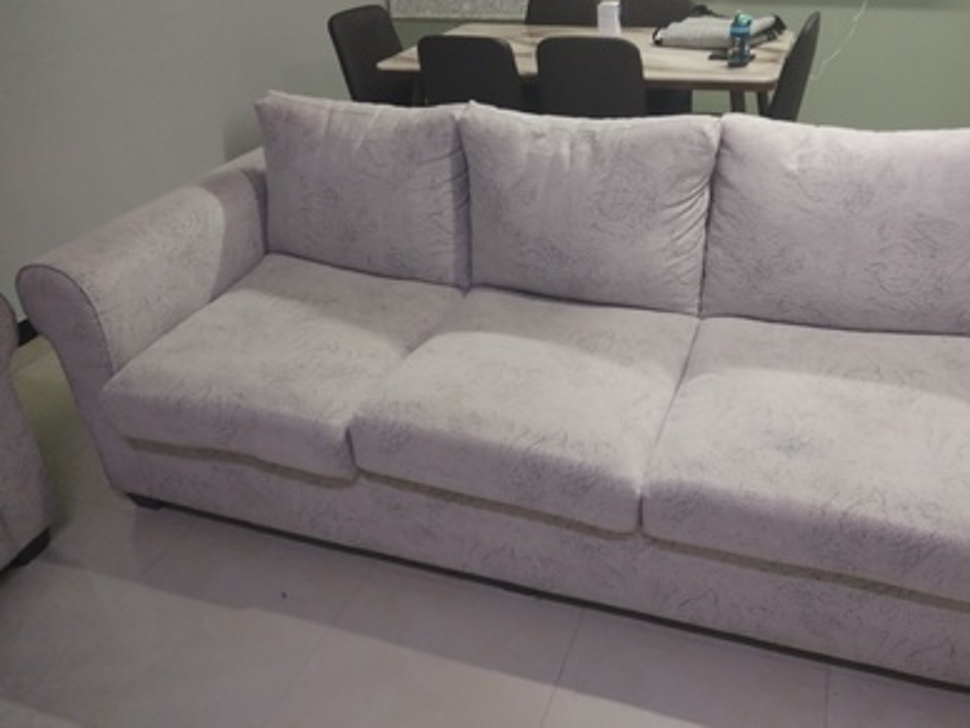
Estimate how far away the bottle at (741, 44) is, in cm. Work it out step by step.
Edge pixels: (740, 13), (740, 67)
Physical size ~ 24.2 cm
Size in pixels = 67 - 13 = 54 px
Focal length ~ 860 px
Depth = focal length * physical size / size in pixels = 860 * 24.2 / 54 = 385.4 cm
